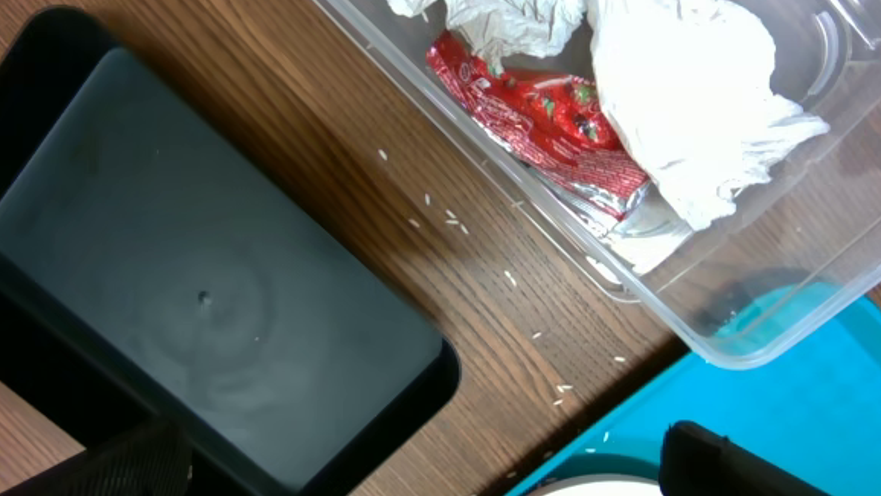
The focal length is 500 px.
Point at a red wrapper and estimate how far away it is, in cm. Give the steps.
Position in the image: (535, 109)
Edges: (440, 39), (647, 184)
Size in pixels = sqrt((647 - 440)^2 + (184 - 39)^2) = 253 px
True size ≈ 12.1 cm
Distance = focal length * true size / size in pixels = 500 * 12.1 / 253 = 23.9 cm
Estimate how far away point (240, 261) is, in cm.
28.8
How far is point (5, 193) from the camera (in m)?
0.286
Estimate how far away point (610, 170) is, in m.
0.239
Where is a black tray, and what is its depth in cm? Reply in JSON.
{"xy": [87, 396], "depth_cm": 29.8}
